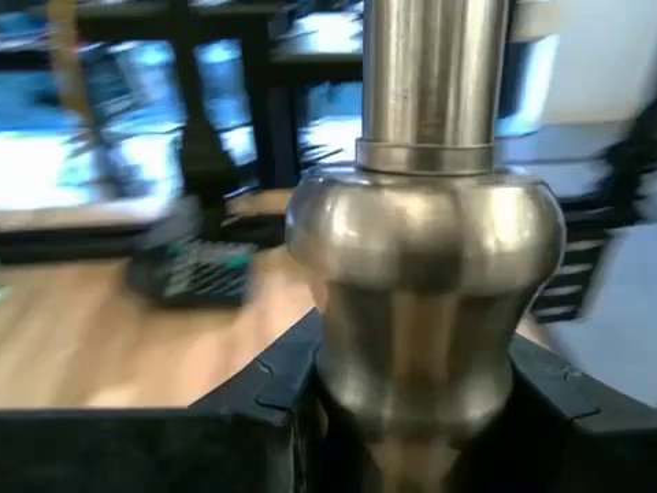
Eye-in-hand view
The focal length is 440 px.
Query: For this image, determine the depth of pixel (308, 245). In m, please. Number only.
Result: 0.07
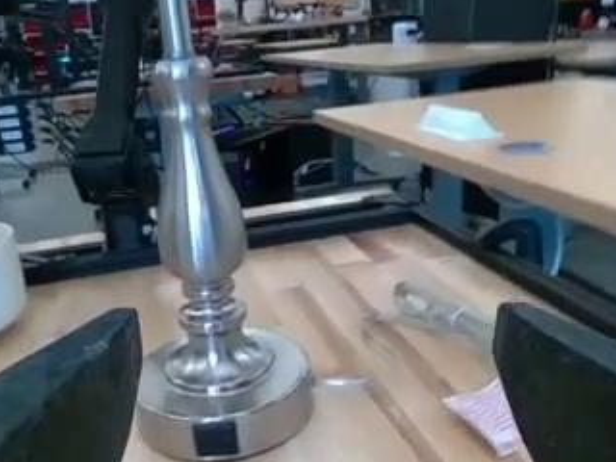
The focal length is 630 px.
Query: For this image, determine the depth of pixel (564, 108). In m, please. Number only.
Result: 1.15
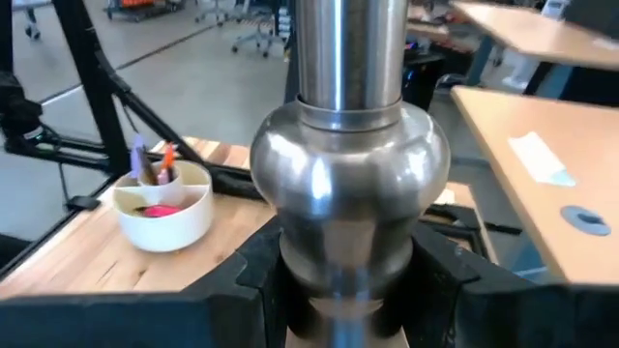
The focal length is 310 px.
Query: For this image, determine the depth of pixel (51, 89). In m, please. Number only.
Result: 2.49
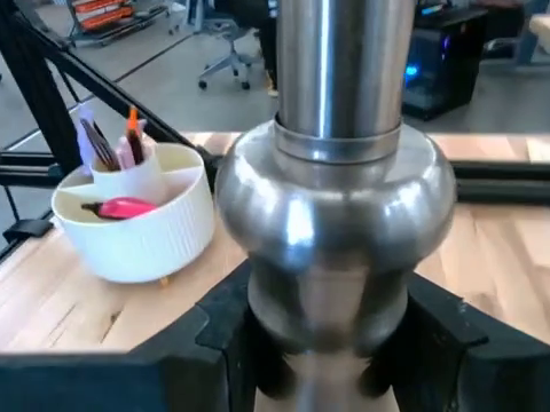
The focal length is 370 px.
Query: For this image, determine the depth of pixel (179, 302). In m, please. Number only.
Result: 0.37
